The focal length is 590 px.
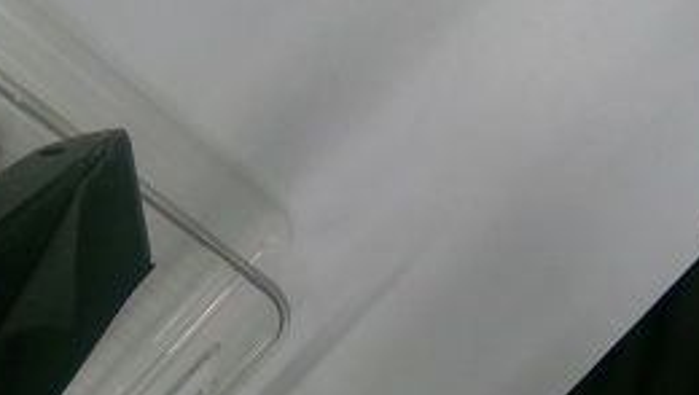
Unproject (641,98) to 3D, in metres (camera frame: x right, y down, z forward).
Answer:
(0.108, -0.037, 0.206)

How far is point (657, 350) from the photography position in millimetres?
235

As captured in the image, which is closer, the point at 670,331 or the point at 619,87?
the point at 619,87

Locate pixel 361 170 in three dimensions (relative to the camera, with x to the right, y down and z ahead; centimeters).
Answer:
(0.5, -0.9, 20.3)

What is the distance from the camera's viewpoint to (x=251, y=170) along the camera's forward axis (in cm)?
20.0

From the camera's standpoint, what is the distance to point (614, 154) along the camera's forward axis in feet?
0.690

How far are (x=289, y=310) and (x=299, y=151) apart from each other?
0.189 ft

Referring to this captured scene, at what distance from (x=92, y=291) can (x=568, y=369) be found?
202mm

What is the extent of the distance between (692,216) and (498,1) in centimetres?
11.6

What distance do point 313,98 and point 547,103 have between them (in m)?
0.083

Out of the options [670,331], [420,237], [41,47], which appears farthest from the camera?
[670,331]

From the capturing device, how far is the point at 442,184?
8.14 inches

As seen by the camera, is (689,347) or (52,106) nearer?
(52,106)

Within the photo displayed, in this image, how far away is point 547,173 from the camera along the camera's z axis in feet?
0.687

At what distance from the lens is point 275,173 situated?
0.658 ft

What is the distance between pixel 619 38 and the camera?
200 mm

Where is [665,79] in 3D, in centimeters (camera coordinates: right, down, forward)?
(11.7, -4.4, 20.5)

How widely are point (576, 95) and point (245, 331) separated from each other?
0.146 metres

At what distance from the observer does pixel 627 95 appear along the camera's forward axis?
8.08 inches

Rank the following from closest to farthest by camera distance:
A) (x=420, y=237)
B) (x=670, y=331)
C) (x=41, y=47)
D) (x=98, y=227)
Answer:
(x=98, y=227)
(x=41, y=47)
(x=420, y=237)
(x=670, y=331)

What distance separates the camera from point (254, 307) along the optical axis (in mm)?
211

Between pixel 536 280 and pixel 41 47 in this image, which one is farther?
pixel 536 280

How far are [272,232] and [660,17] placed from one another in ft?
0.519
